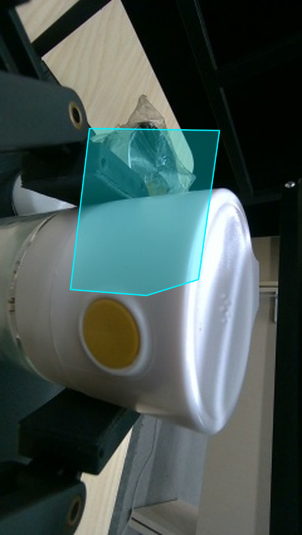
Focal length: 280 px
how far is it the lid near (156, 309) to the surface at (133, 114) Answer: Roughly 0.139 metres
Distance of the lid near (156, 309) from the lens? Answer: Roughly 0.043 metres
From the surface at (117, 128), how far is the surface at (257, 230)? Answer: Roughly 1.183 metres
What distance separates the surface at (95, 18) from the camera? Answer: Roughly 0.297 metres
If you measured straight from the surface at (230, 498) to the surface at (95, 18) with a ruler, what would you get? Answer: Roughly 1.548 metres
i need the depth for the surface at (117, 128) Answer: Roughly 0.156 metres
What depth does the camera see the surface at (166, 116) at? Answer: Roughly 0.424 metres
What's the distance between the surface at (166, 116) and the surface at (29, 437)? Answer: Roughly 0.454 metres
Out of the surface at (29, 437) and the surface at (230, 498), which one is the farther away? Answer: The surface at (230, 498)
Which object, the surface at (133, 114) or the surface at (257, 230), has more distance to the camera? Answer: The surface at (257, 230)
